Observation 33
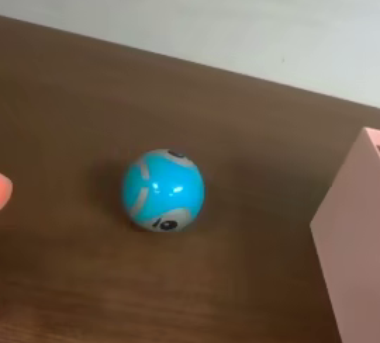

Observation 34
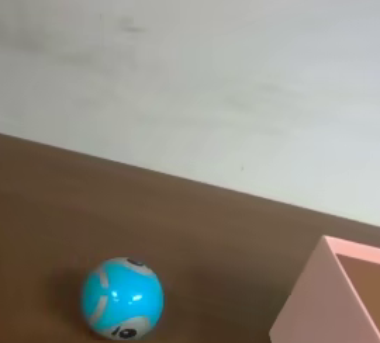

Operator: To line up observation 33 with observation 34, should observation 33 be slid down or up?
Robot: down
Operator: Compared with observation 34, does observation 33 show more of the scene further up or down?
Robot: down
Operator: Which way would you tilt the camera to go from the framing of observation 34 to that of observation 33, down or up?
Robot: down
